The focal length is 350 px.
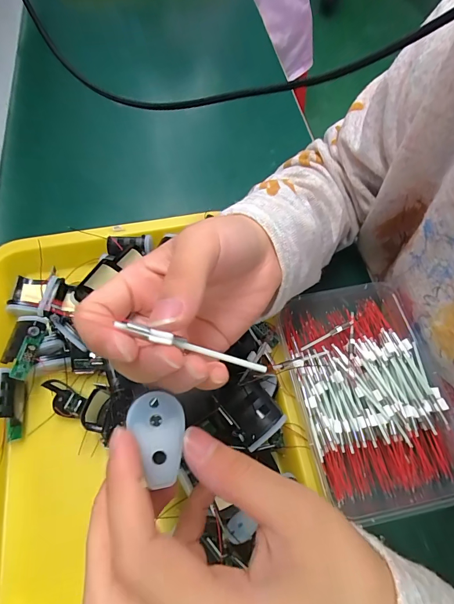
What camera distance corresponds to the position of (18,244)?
13.19 inches

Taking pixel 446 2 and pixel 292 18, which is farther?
pixel 292 18

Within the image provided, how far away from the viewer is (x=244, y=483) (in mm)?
127

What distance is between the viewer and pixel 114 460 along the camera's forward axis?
11.8 centimetres

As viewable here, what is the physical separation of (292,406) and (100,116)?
0.488m

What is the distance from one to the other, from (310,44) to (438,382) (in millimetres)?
1215

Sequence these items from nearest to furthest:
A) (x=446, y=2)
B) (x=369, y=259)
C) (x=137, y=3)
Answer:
(x=446, y=2), (x=369, y=259), (x=137, y=3)

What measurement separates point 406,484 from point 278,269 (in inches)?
7.74

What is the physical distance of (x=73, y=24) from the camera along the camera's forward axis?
734 mm

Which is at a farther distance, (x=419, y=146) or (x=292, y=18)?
(x=292, y=18)

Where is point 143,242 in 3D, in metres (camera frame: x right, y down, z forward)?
(-0.082, -0.059, 0.340)

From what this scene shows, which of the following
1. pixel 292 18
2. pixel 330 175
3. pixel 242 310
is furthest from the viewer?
pixel 292 18

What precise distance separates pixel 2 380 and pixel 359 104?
1.178 ft

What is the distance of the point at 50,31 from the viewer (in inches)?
27.30

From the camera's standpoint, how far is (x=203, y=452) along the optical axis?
0.439 feet

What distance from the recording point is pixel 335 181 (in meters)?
0.294

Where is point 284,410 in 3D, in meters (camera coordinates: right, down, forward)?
(0.046, 0.086, 0.274)

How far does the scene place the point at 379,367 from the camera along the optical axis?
0.910 feet

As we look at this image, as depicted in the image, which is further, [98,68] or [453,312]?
[98,68]

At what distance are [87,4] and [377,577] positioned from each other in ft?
3.223

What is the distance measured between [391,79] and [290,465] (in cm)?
28.2

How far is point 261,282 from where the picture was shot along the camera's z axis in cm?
19.0

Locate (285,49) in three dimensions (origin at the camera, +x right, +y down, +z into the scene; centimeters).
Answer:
(17.9, -77.4, 105.8)
